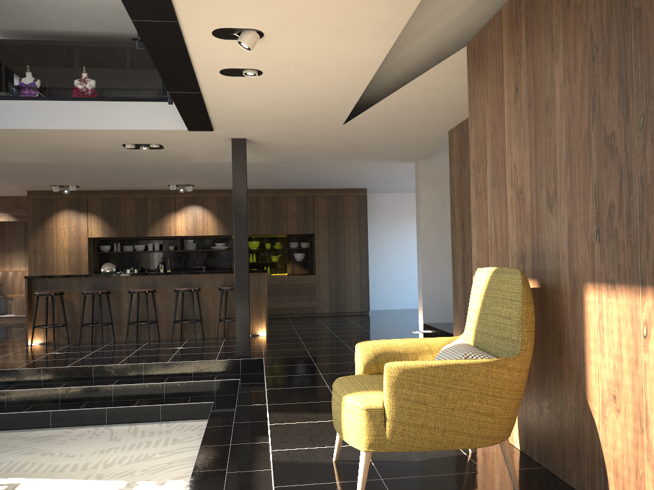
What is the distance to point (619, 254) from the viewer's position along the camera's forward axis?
94.5 inches

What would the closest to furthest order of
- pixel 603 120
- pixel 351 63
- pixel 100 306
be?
pixel 603 120
pixel 351 63
pixel 100 306

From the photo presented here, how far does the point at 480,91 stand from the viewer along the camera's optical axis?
151 inches

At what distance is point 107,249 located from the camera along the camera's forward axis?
39.3 feet

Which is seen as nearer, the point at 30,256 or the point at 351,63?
the point at 351,63

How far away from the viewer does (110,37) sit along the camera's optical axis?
91.9ft

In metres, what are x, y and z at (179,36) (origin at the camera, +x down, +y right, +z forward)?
(-1.45, -0.98, 3.78)

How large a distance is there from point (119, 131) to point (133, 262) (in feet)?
20.7

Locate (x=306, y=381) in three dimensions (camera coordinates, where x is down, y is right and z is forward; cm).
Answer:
(124, -19, 543)

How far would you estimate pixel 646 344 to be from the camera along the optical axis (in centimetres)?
225

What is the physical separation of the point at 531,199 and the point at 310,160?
575 cm

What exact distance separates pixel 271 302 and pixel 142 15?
8758 mm

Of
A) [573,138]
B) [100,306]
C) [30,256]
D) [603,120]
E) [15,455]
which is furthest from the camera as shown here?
[30,256]

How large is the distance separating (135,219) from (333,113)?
6.94 m

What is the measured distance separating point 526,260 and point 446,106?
2.95 meters

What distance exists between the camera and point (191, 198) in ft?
38.3

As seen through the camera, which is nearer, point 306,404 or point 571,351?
point 571,351

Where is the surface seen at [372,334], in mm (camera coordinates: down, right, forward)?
(1267, 711, 8819)

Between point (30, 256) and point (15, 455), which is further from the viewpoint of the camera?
point (30, 256)

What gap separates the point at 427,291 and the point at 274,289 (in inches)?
160

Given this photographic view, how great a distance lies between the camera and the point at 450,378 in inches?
104

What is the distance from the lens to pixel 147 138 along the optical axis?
689 centimetres

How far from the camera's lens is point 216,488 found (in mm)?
3811
